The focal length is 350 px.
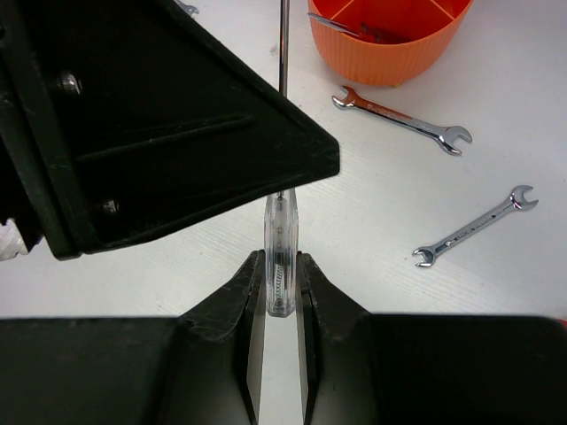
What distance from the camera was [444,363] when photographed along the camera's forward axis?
3.1 cm

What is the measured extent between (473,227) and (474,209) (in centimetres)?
1.9

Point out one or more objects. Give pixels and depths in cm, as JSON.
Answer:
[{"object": "orange tub", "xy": [390, 57], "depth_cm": 30.0}]

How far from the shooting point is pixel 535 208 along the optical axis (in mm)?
337

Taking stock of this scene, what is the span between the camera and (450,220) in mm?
348

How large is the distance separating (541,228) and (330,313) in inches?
13.81

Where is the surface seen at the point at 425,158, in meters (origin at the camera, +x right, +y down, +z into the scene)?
(0.150, -0.055, 0.360)

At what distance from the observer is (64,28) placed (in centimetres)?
7.7

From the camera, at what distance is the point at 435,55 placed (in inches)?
12.63

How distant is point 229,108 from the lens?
0.099 m

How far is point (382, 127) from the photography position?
37.1cm

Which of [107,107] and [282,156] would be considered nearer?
[107,107]

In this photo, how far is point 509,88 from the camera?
1.172 ft

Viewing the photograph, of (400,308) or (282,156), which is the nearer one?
(282,156)

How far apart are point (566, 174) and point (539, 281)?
0.354ft

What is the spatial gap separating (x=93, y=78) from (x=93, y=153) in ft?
0.061

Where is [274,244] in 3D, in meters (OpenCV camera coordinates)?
(-0.002, 0.013, 0.137)

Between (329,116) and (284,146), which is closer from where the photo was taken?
(284,146)
